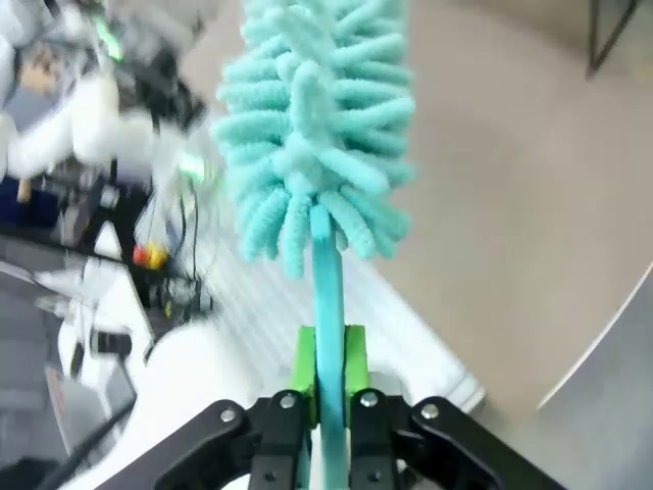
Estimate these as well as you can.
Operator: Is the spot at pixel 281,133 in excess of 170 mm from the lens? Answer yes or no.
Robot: no
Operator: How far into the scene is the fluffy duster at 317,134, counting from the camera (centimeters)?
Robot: Along the camera's viewing axis, the fluffy duster at 317,134 is 10.1 cm out.
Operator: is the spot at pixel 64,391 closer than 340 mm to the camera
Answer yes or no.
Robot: no
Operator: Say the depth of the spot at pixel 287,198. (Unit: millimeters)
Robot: From where the picture was taken, the spot at pixel 287,198 is about 110 mm away.
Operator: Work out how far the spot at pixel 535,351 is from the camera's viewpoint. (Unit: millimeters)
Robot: The spot at pixel 535,351 has a depth from the camera of 385 mm.
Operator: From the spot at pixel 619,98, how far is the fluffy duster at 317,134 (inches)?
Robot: distance from the spot at pixel 619,98 to the fluffy duster at 317,134 is roughly 20.3 in
